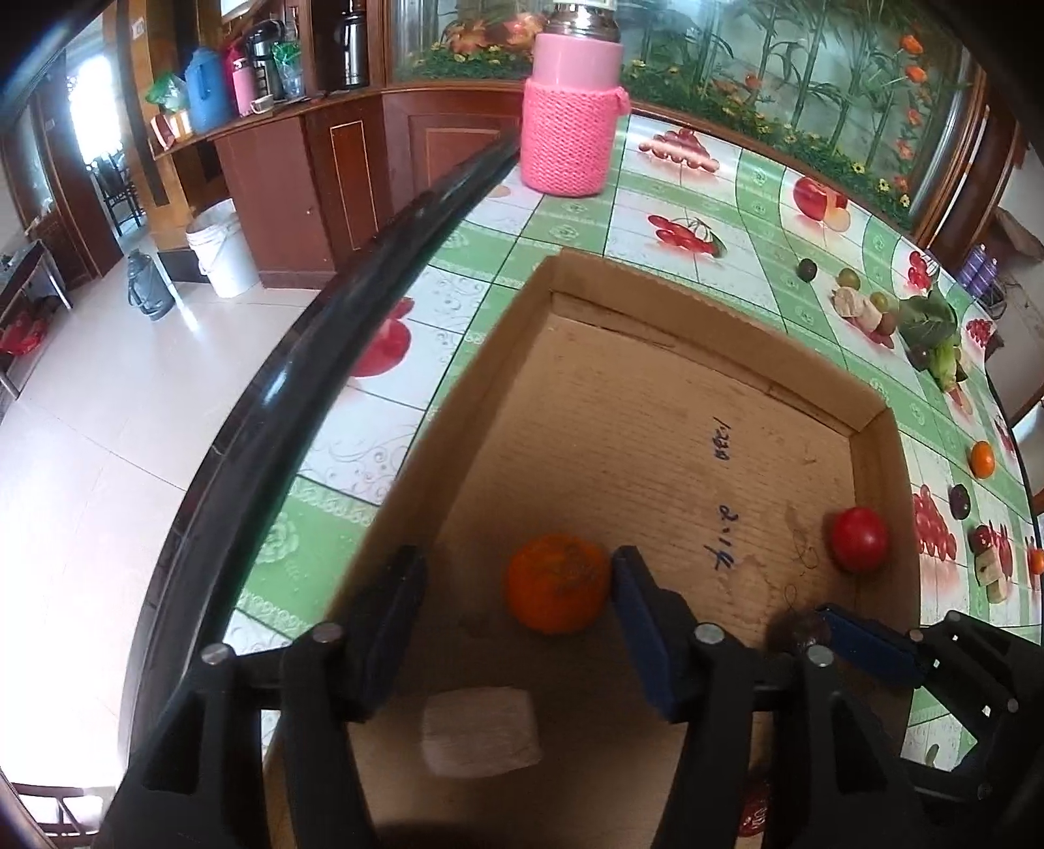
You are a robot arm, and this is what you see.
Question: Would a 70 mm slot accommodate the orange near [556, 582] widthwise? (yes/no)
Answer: Yes.

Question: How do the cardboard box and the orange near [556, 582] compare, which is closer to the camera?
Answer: Going with the orange.

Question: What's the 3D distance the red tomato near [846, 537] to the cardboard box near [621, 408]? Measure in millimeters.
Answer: Approximately 122 mm.

